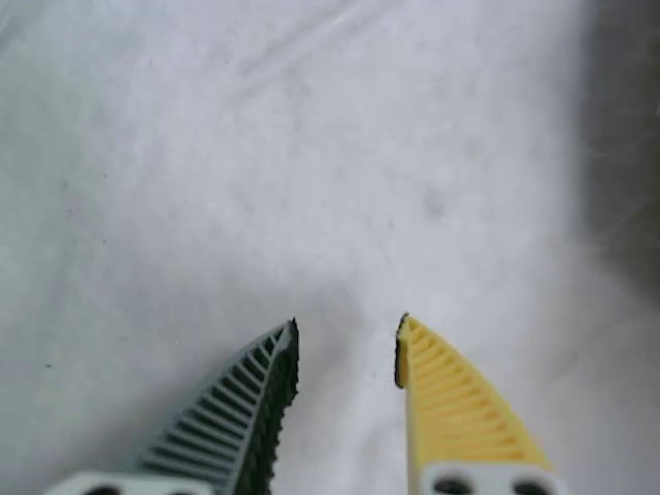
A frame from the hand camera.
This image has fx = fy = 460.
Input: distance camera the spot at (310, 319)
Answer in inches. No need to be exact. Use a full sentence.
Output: Along the camera's viewing axis, the spot at (310, 319) is 6 inches out.
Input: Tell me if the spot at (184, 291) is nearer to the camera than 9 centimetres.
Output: No.
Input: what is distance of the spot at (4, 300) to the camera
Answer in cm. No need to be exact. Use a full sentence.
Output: The distance between the lens and the spot at (4, 300) is 15 centimetres.
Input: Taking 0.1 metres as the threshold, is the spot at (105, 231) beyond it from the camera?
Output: Yes.
